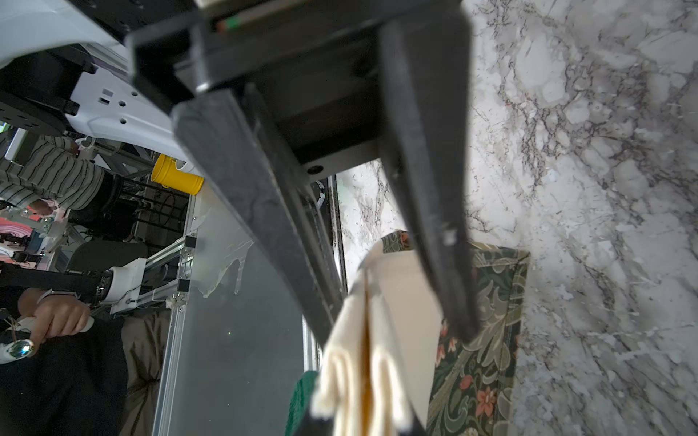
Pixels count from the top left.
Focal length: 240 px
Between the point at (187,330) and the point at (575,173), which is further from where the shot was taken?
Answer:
The point at (187,330)
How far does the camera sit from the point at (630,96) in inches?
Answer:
Approximately 10.8 inches
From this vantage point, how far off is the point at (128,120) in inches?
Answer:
Approximately 10.3 inches
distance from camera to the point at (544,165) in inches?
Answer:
Approximately 11.9 inches
